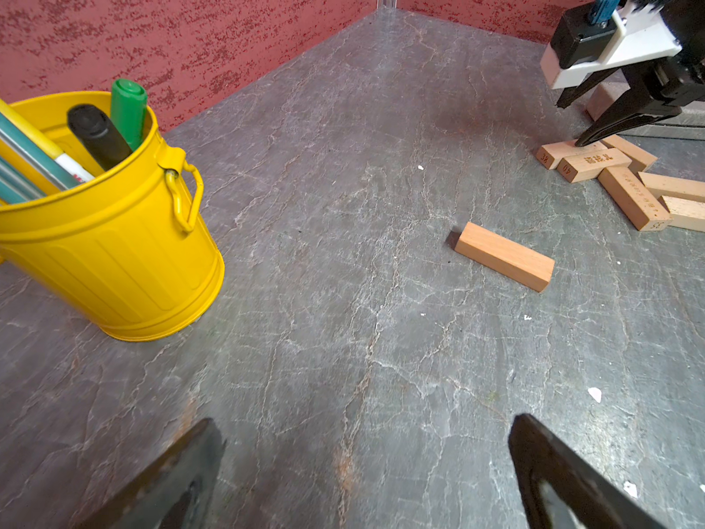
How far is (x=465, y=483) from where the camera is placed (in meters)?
0.167

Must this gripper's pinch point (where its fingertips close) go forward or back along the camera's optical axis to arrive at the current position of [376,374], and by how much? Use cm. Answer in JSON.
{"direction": "forward", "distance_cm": 10.5}

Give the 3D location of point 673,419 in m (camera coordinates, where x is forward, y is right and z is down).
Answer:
(0.184, 0.209, 0.094)

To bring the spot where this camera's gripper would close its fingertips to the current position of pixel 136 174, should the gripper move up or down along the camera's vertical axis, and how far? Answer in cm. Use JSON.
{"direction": "up", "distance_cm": 9.0}

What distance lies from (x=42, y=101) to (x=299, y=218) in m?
0.170

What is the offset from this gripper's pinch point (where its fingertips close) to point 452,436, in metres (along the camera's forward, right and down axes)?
(0.084, 0.057, 0.049)

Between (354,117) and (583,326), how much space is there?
1.074 feet

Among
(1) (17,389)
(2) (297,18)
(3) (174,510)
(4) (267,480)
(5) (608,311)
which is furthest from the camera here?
(2) (297,18)

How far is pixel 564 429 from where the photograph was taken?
0.594ft

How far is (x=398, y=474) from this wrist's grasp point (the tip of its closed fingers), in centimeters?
9.9

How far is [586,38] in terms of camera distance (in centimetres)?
21.1

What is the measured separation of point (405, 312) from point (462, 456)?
9.3 centimetres

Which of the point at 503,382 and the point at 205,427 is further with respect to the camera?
the point at 503,382

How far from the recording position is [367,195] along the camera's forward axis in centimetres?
30.2

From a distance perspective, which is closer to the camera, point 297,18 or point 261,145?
point 261,145

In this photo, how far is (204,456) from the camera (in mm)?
89

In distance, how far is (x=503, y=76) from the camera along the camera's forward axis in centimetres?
45.9

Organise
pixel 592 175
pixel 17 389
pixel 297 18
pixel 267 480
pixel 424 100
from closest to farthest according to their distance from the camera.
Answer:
pixel 267 480 < pixel 17 389 < pixel 592 175 < pixel 424 100 < pixel 297 18

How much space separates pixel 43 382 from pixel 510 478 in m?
0.293

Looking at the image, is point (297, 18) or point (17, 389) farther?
point (297, 18)

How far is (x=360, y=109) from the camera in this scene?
0.396 m

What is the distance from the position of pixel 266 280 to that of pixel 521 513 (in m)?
0.216

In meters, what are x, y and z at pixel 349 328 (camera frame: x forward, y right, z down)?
(0.220, -0.002, 0.044)

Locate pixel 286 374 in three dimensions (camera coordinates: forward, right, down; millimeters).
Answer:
(202, -44, 68)

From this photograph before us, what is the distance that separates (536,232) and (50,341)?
394mm

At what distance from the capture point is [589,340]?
0.214m

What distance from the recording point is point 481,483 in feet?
0.546
